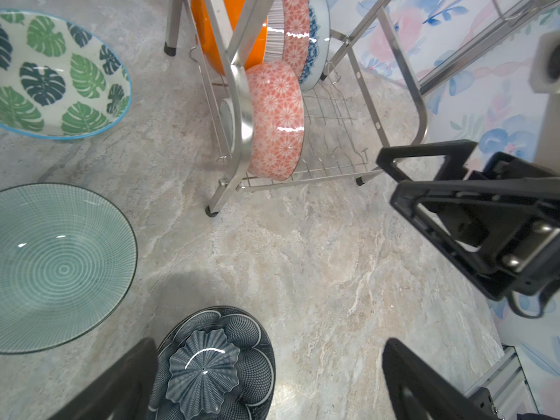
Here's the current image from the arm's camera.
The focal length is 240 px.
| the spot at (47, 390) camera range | 7.2 inches |
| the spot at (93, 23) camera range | 11.5 inches |
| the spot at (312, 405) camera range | 11.6 inches |
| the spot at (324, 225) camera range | 15.6 inches |
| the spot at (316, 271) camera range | 14.2 inches |
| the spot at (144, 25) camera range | 12.9 inches |
